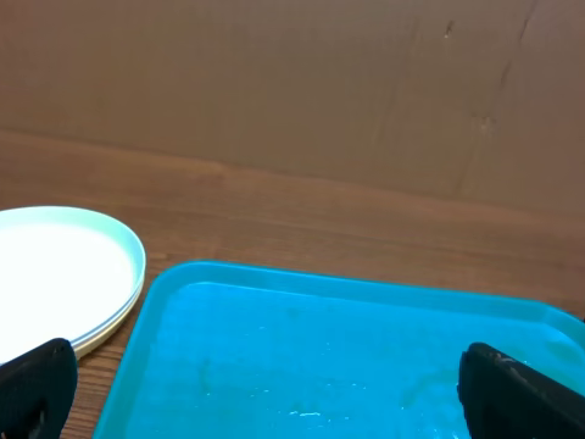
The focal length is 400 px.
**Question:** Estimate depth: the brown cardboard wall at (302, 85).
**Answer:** 0.556 m

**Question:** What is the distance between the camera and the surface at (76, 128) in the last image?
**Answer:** 0.566 m

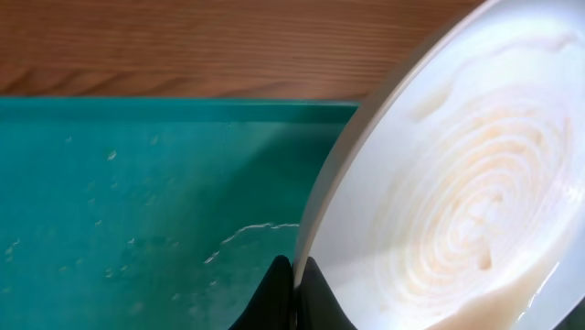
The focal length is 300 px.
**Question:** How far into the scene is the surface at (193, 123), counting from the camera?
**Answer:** 0.239 m

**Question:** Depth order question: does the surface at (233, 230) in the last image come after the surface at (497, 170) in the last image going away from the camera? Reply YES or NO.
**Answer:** YES

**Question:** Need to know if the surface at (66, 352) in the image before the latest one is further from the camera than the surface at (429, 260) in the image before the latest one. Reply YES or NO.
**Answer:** NO

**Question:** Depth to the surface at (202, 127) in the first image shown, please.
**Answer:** 0.577 m

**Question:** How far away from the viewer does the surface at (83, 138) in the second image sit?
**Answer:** 0.226 m

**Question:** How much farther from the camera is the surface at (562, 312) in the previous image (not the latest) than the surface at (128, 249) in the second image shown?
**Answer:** 0.168 m

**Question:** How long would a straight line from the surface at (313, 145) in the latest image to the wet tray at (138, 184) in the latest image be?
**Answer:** 0.144 m

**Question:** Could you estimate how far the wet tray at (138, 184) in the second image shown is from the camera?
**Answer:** 0.232 m

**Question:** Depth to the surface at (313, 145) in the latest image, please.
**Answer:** 0.253 m

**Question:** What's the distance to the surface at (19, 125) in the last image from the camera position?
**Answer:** 0.220 m

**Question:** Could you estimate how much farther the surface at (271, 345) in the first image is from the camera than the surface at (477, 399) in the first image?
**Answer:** 0.217 m

